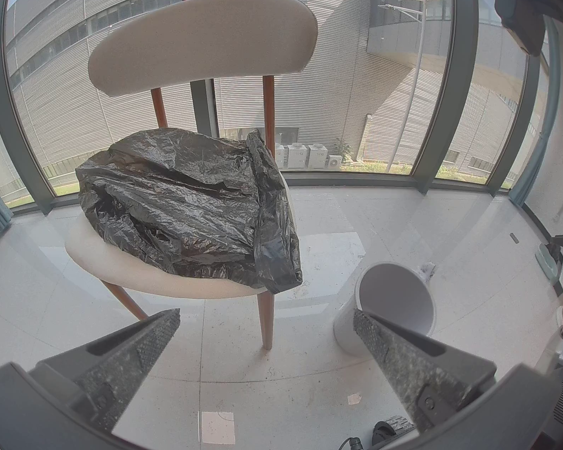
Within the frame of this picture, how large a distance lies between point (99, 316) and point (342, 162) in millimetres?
1461

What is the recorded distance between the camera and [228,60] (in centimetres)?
28.0

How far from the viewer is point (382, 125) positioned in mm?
1004

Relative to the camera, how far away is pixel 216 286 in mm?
181

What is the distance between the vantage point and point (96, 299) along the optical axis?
0.472 m

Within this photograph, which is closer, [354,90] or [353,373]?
[353,373]

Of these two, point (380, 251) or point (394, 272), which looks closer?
point (394, 272)

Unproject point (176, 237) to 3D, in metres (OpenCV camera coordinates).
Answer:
(-0.100, 0.012, 0.159)

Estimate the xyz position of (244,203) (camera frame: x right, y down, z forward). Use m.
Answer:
(-0.050, -0.030, 0.249)

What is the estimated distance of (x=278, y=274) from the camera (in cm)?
15.9

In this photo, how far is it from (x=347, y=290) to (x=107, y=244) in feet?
2.339

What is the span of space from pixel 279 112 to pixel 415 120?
0.937 metres

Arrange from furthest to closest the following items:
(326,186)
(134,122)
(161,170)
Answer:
(326,186) > (134,122) > (161,170)

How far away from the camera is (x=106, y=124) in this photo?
24.87 inches

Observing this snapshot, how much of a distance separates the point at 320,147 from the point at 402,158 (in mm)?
681

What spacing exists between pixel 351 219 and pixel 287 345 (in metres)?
0.682

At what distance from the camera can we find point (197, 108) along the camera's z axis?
25.24 inches

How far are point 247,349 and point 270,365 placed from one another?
83 mm

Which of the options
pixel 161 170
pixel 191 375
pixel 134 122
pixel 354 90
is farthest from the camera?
pixel 354 90

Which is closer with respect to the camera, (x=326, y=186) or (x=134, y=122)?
(x=134, y=122)

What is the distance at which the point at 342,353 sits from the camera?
49.4 cm

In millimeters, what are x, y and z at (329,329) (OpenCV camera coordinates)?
(160, 338, 550)

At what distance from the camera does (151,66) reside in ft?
0.773
